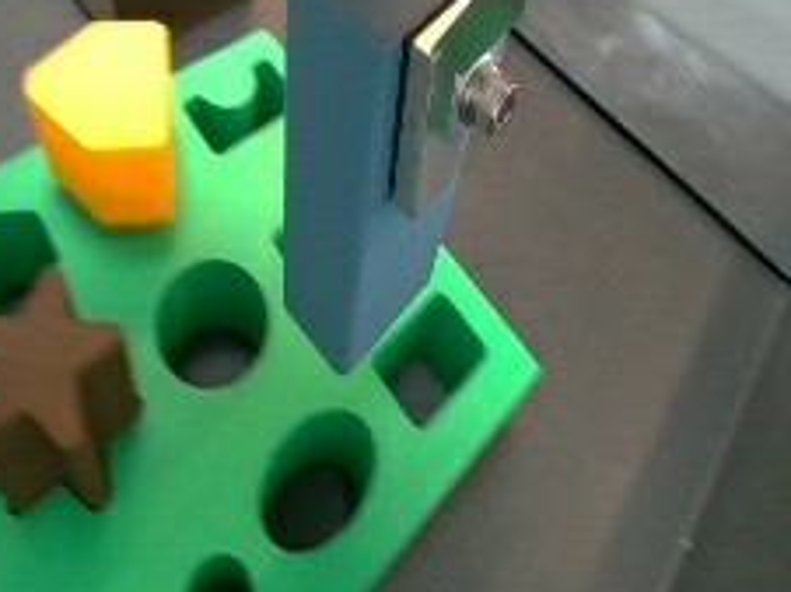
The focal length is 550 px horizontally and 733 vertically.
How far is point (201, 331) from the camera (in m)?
0.304
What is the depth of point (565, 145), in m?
0.423
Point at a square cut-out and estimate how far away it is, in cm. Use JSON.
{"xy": [432, 355], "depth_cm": 30.9}
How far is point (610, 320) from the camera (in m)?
0.352
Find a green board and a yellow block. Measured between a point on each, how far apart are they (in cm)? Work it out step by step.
Green board: pixel (204, 523), depth ≈ 21.5 cm
Yellow block: pixel (103, 103), depth ≈ 23.9 cm
Difference across the image ≈ 13.8 cm
Depth difference = 23.9 - 21.5 = 2.4 cm
Distance = √(difference across the image² + depth difference²) = √(13.8² + 2.4²) = 14.0 cm
